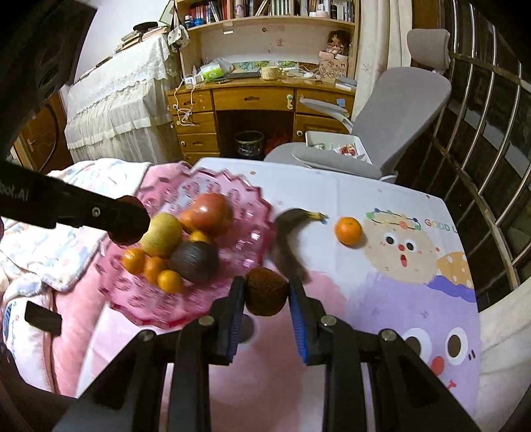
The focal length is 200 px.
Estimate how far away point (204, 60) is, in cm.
117.7
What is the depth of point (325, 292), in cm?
26.7
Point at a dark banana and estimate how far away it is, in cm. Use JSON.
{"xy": [287, 246], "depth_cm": 29.5}
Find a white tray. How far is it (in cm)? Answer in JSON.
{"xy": [334, 145], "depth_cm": 84.1}
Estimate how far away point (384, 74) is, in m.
0.568
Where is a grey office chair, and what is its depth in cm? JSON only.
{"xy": [392, 133], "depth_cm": 48.7}
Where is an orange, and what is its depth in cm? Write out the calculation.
Position in the image: (347, 229)
Edge pixels: (340, 243), (357, 220)
Size in pixels = sqrt((357 - 340)**2 + (243 - 220)**2) = 29 px
Real size ~ 4.5 cm
Depth = focal length * real size / size in pixels = 200 * 4.5 / 29 = 31.0 cm
